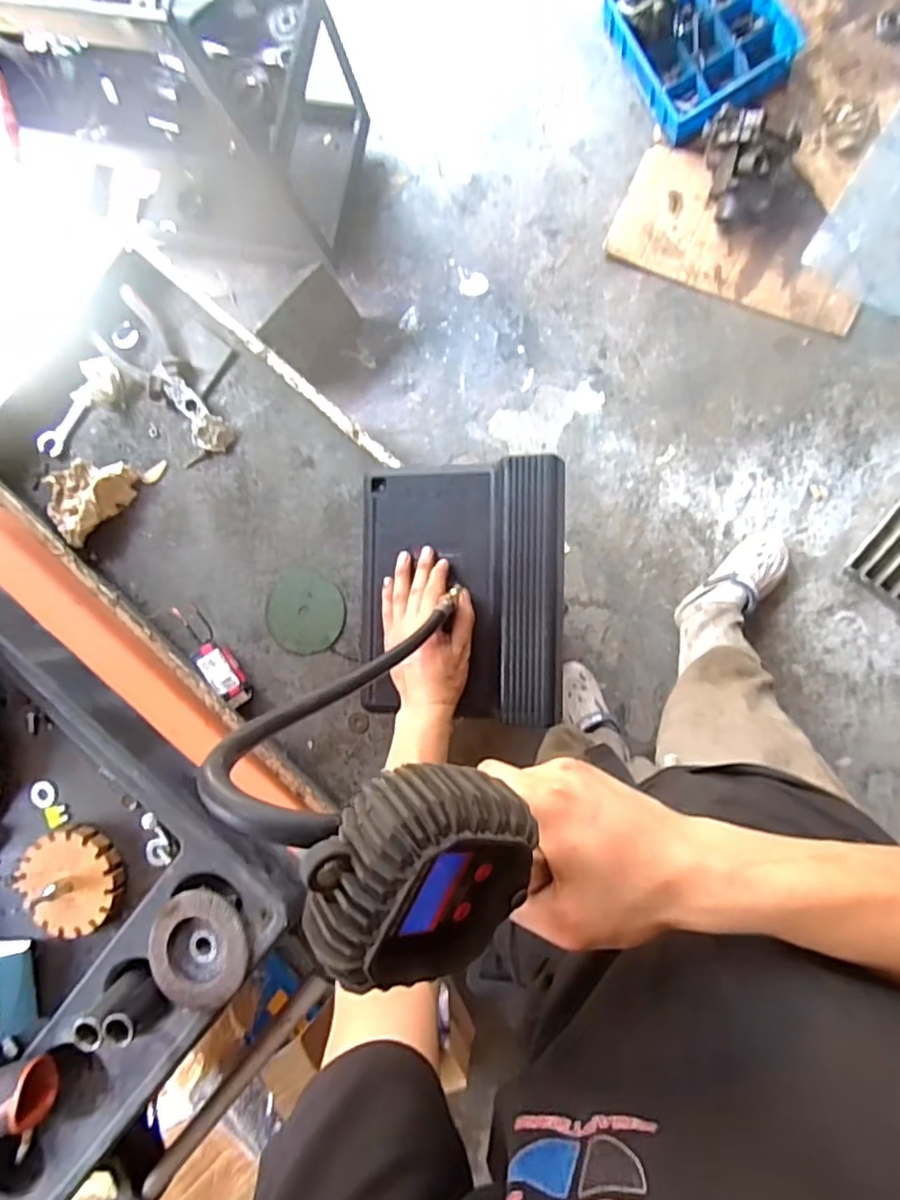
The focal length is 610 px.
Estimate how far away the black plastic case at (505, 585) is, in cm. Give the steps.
Opposite edges: (508, 456), (506, 723)
Real size ≈ 25.8 cm
Size in pixels = √((508 − 506)² + (723 − 456)²) = 267 px
Depth = focal length × real size ÷ size in pixels = 610 × 25.8 ÷ 267 = 58.9 cm
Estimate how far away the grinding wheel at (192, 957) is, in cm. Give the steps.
Opposite edges: (201, 886), (201, 1011)
Real size ≈ 10.3 cm
Size in pixels = 1011 − 886 = 125 px
Depth = focal length × real size ÷ size in pixels = 610 × 10.3 ÷ 125 = 50.3 cm
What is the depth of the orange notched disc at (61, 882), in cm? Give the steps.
Opposite edges: (68, 824), (68, 940)
Real size ≈ 9.8 cm
Size in pixels = 940 − 824 = 116 px
Depth = focal length × real size ÷ size in pixels = 610 × 9.8 ÷ 116 = 51.5 cm
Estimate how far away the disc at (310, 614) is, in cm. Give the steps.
Opposite edges: (305, 572), (305, 656)
Real size ≈ 9.7 cm
Size in pixels = 656 − 572 = 84 px
Depth = focal length × real size ÷ size in pixels = 610 × 9.7 ÷ 84 = 70.4 cm
